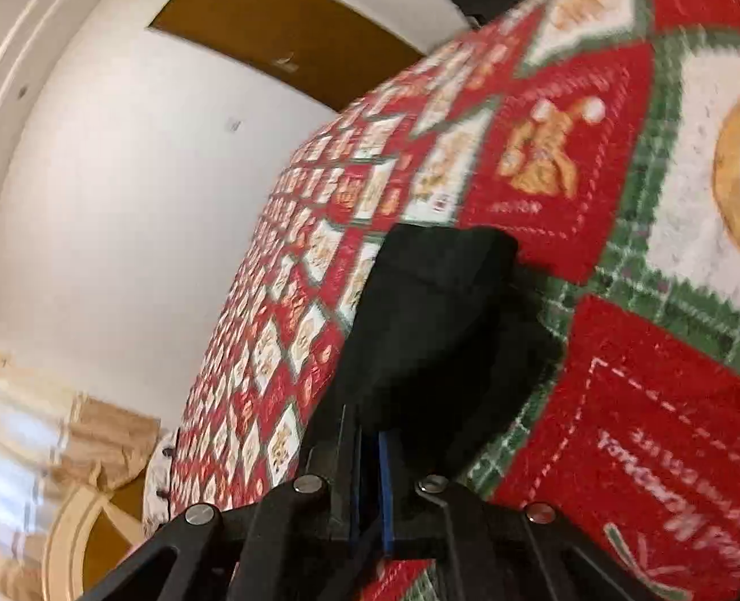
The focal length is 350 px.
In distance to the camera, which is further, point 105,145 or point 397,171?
point 105,145

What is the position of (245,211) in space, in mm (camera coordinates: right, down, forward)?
(-836, -612, 2219)

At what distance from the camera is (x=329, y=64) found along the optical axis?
209.3 cm

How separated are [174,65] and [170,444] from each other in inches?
95.23

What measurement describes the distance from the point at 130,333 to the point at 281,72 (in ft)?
6.93

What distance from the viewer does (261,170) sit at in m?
2.19

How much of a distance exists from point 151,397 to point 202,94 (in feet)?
7.06

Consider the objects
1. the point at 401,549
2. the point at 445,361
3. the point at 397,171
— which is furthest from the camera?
the point at 397,171

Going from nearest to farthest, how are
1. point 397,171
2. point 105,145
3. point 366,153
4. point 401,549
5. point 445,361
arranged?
1. point 401,549
2. point 445,361
3. point 397,171
4. point 366,153
5. point 105,145

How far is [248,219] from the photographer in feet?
7.34

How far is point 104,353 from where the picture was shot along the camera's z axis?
78.77 inches

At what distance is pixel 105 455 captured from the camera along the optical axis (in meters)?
1.36

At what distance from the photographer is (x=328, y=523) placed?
0.07m

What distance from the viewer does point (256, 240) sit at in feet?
4.29

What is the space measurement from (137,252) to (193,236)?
0.42m

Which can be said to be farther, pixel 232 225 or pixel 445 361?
pixel 232 225

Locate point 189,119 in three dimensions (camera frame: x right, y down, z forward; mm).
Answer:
(-1217, -1254, 1927)

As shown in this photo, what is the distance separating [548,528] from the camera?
0.06 meters

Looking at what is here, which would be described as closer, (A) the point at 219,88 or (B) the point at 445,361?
(B) the point at 445,361

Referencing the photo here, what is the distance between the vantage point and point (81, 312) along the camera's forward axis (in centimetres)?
188.6

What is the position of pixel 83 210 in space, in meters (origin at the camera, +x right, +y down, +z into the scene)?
(-1.975, -0.665, 1.771)

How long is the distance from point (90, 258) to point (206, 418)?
6.216 feet

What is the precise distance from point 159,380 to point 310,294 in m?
2.33
